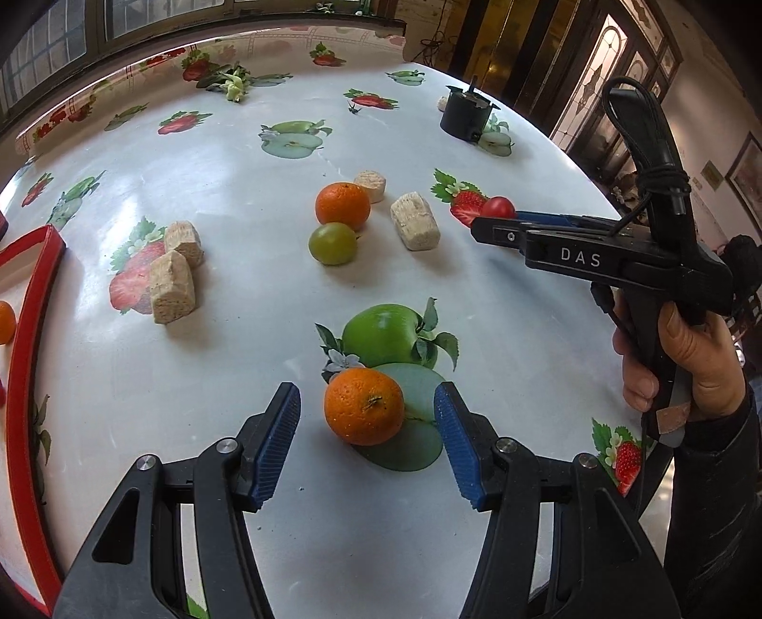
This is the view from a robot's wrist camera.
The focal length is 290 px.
width (the small orange fruit near (363, 404))	3.3 centimetres
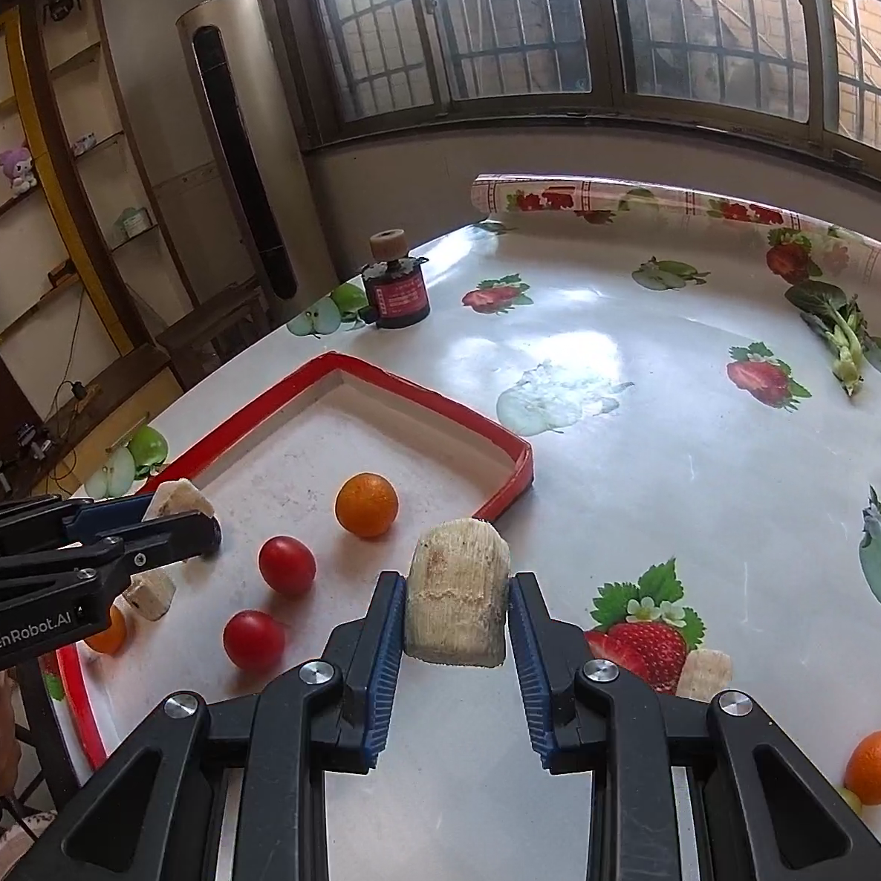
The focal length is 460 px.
width (the small orange near (365, 504))	3.4 centimetres
